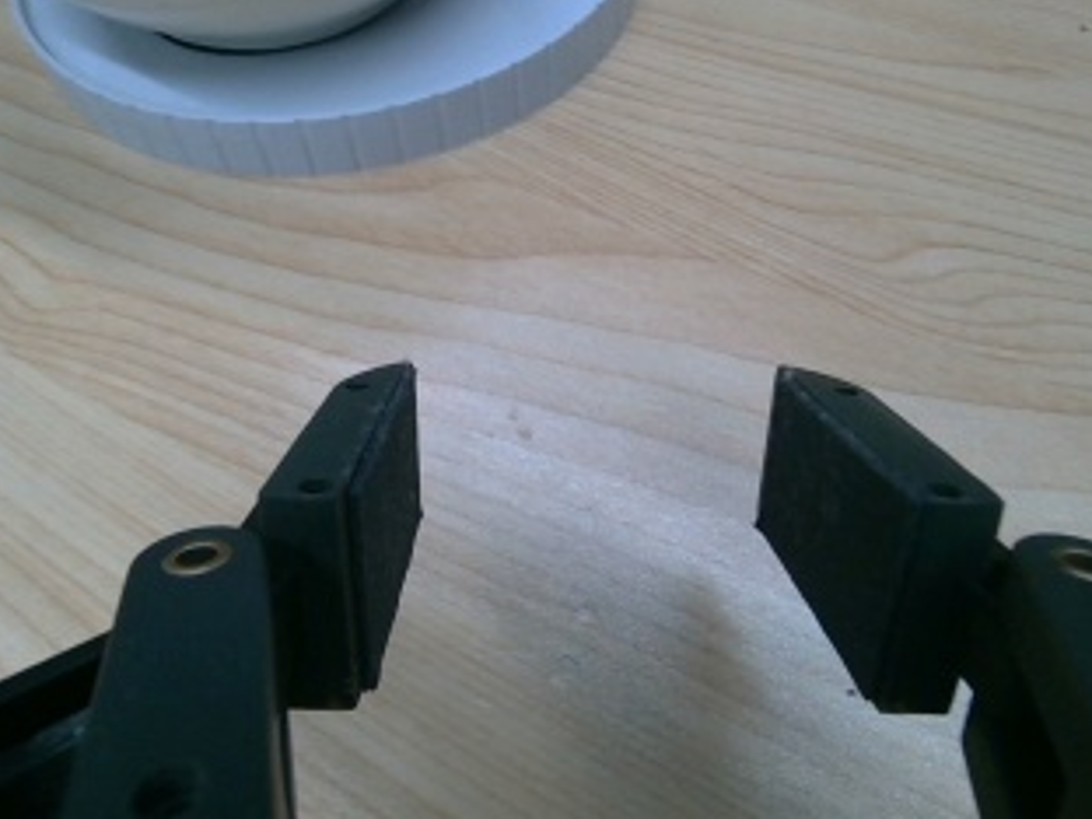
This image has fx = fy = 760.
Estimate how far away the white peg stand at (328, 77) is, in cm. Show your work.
Actual size ≈ 12.3 cm
Endpoints: (57, 77), (579, 77)
Apparent size = 579 − 57 = 522 px
Depth = focal length × actual size ÷ apparent size = 760 × 12.3 ÷ 522 = 17.9 cm
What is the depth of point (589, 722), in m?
0.114
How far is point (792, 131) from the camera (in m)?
0.178
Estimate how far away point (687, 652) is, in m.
0.119
